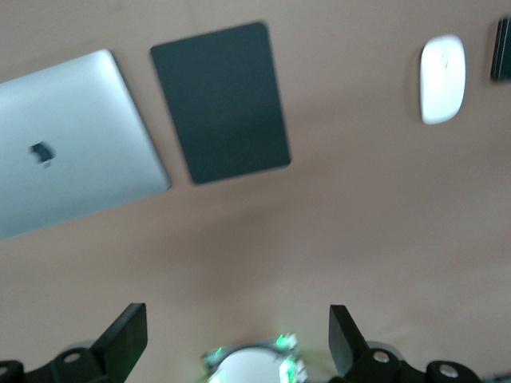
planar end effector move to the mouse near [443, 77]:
right 27.2 cm and up 20.3 cm
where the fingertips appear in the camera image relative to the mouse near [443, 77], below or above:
below
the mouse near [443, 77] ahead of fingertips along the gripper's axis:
28.8 cm
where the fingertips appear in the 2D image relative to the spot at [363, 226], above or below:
below
